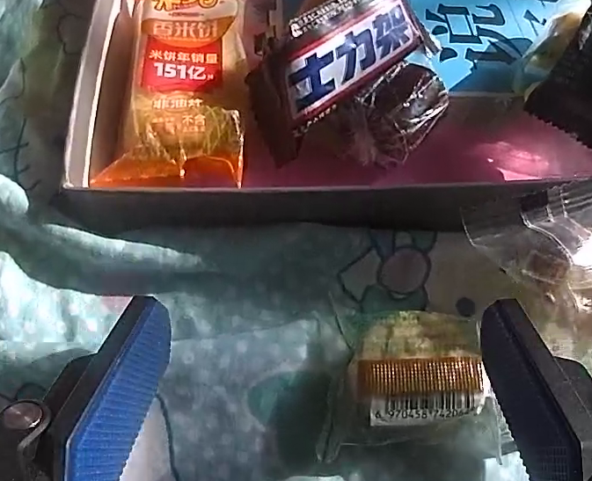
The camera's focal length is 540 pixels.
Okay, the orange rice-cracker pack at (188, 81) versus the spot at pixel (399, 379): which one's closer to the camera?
The spot at pixel (399, 379).
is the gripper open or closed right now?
it's open
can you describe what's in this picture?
a gripper with two blue ridged fingers is over a patterned, light green cloth with a clear-wrapped snack on it, near an open box holding more packaged snacks.
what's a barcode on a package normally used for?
it's scanned to identify the product, like at a checkout.
